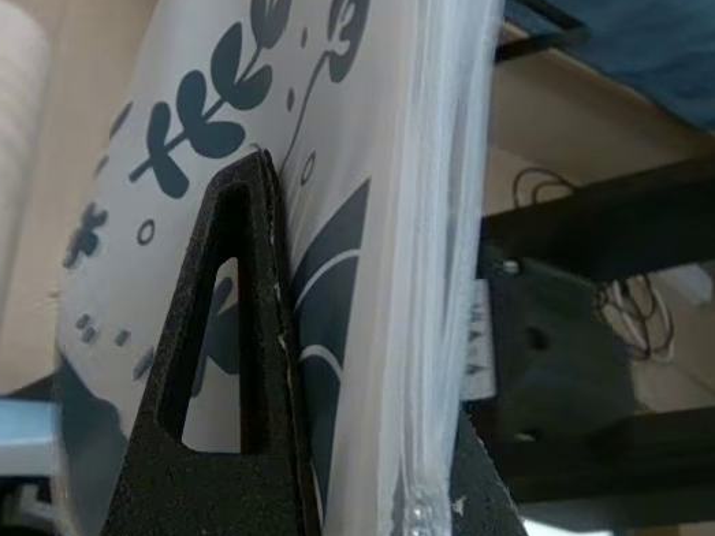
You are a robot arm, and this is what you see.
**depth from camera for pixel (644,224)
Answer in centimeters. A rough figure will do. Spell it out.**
Twenty-nine centimetres

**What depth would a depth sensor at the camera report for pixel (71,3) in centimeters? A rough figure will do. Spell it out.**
One hundred forty-two centimetres

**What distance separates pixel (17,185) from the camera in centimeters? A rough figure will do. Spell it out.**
Thirty-six centimetres

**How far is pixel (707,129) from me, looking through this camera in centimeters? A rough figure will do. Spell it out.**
One hundred seventy-eight centimetres

